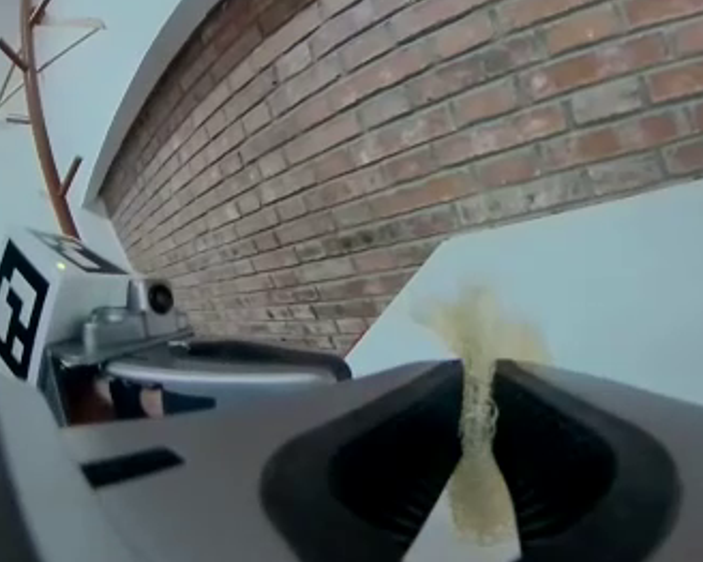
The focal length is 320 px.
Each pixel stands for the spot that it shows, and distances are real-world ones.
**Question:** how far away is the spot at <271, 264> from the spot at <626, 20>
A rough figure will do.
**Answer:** 1.01 m.

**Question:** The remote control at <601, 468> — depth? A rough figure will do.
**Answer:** I can't answer that: there isn't a remote control in the photo.

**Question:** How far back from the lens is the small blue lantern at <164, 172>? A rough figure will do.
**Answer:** I can't spot any small blue lantern.

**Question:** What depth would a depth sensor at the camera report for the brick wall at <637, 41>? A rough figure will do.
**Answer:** 0.23 m.

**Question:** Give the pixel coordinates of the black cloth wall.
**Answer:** I can't see the black cloth wall here.

